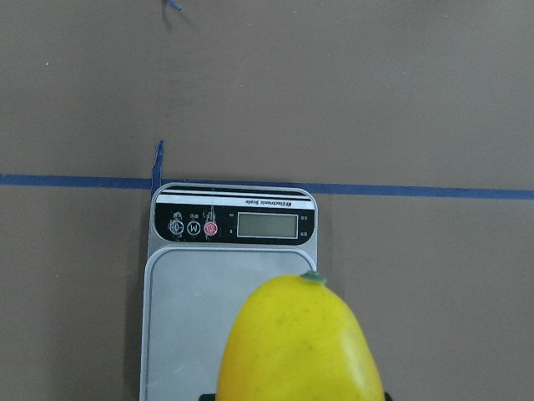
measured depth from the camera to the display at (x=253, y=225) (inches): 13.6
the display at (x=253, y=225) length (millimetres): 53
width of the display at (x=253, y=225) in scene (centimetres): 2.1
